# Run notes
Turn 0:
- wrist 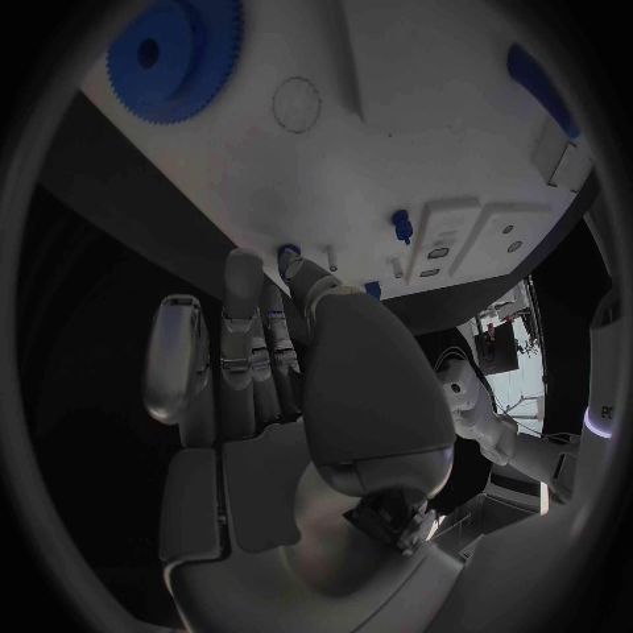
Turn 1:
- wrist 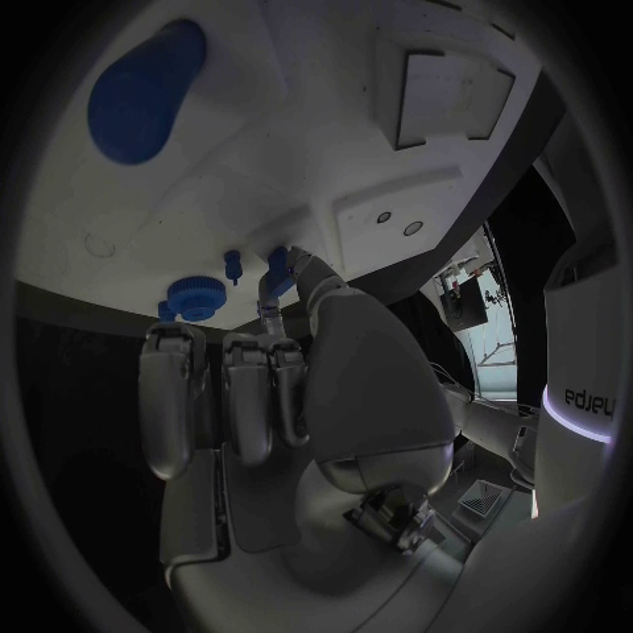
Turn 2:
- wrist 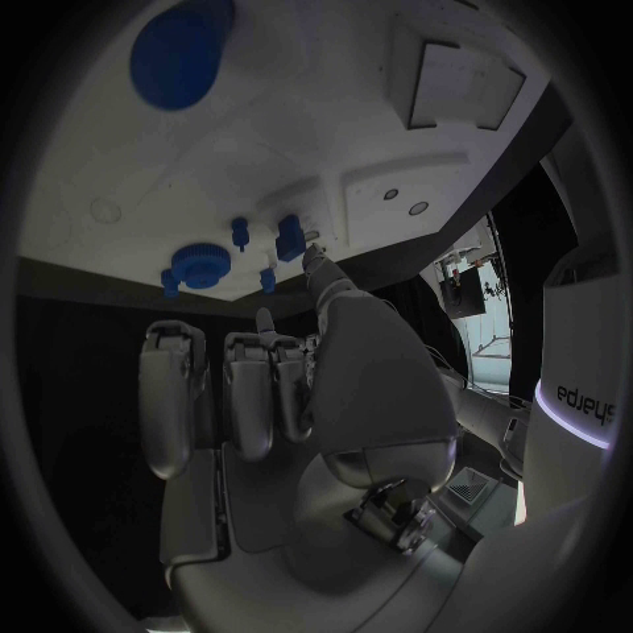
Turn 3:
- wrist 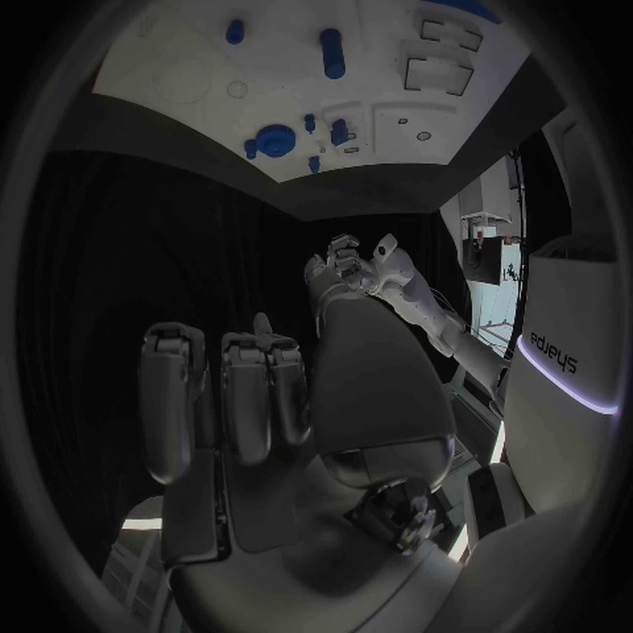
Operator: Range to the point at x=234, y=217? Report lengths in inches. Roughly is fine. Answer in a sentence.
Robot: The point at x=234, y=217 is at a depth of 29 in.
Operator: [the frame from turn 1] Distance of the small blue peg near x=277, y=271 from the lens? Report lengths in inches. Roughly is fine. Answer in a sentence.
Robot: The range from the camera to the small blue peg near x=277, y=271 is 5 in.
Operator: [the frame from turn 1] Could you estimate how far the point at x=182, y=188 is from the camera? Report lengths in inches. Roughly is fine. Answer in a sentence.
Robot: From where the picture was taken, the point at x=182, y=188 is about 3 in away.
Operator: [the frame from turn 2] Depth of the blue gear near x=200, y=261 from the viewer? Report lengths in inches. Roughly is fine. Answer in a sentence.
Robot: Measured from the camera, the blue gear near x=200, y=261 is 6 in away.
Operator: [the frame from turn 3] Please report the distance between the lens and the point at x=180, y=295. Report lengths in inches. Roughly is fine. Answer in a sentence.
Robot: The point at x=180, y=295 sits 24 in from the camera.
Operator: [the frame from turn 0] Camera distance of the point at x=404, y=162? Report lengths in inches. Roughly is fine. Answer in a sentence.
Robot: The point at x=404, y=162 appears at a camera distance of 3 in.
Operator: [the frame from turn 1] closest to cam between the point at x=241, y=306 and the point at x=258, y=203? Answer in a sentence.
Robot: For the point at x=241, y=306 versus the point at x=258, y=203, closer to the camera is the point at x=258, y=203.
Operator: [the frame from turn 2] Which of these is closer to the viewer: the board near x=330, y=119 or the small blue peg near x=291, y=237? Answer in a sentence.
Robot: Between the small blue peg near x=291, y=237 and the board near x=330, y=119, the nearer to the camera turns out to be the board.
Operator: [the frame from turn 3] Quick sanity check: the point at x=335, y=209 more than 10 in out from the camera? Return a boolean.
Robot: true
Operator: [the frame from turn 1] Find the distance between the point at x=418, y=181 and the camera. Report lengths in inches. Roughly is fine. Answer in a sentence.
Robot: The depth of the point at x=418, y=181 is 4 in.
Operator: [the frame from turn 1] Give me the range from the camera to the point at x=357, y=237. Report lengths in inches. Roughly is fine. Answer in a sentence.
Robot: The point at x=357, y=237 has a depth from the camera of 6 in.
